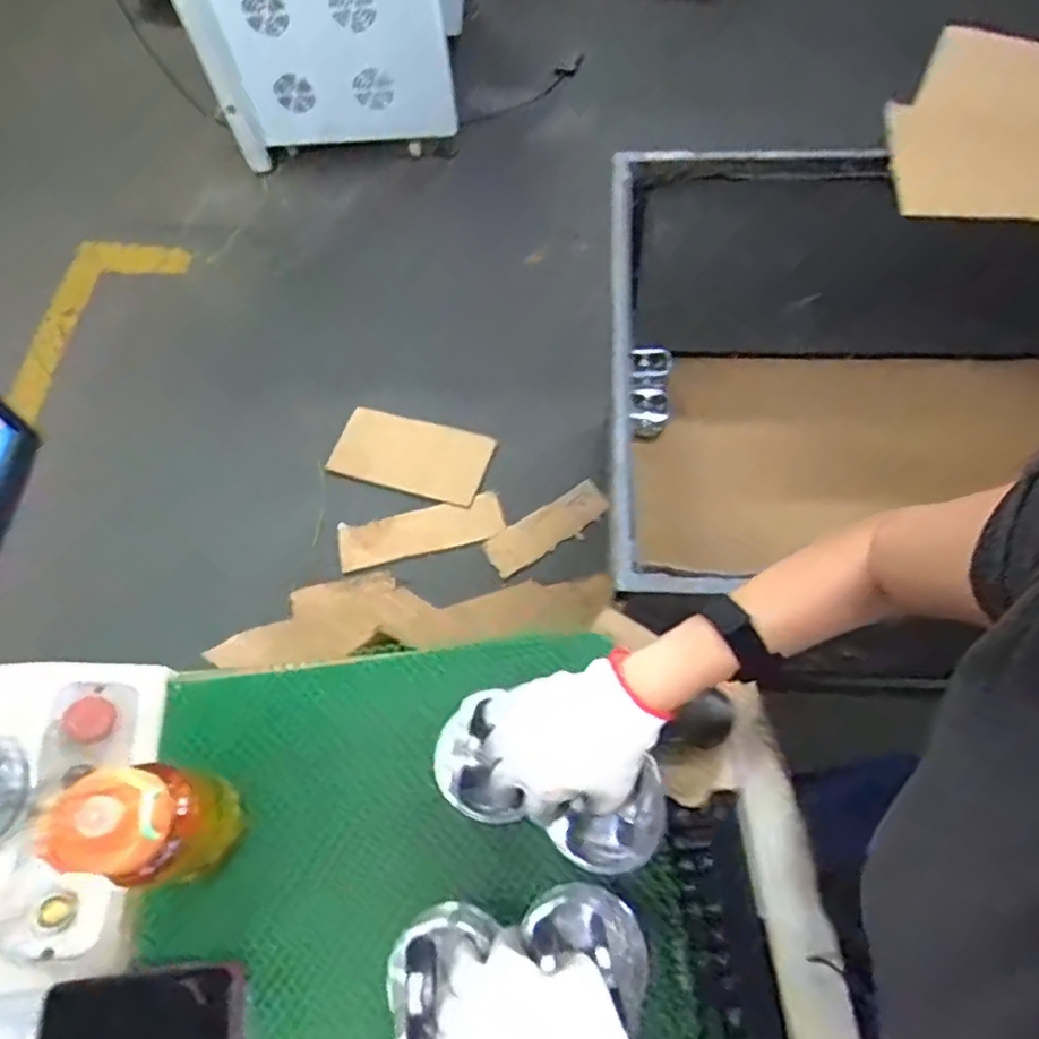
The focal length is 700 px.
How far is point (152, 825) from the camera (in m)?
0.505
